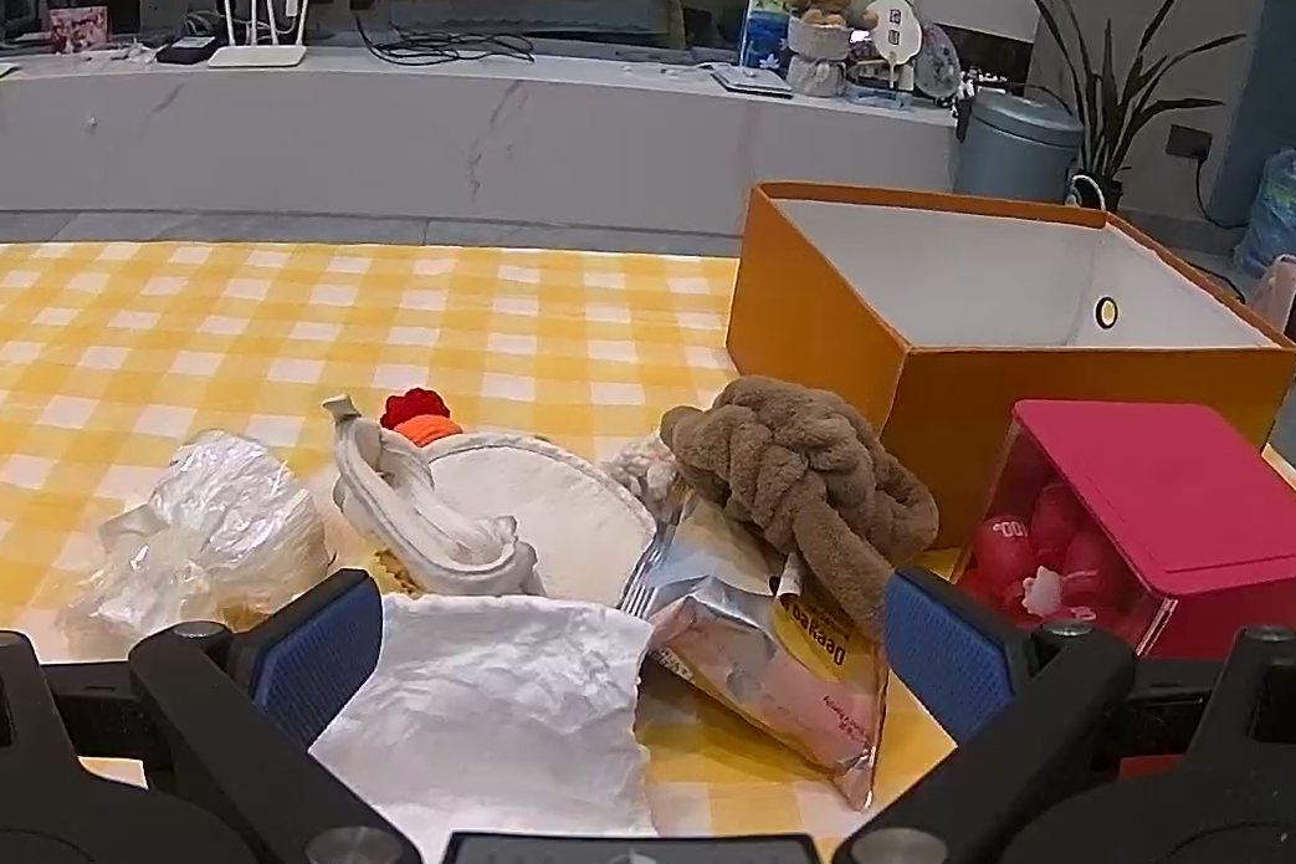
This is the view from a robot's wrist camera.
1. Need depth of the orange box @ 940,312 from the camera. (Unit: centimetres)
Roughly 61 centimetres
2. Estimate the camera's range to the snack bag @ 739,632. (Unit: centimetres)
Roughly 30 centimetres
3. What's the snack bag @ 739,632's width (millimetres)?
Roughly 49 millimetres
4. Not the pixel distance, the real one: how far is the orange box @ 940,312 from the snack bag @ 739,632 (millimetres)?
Roughly 378 millimetres
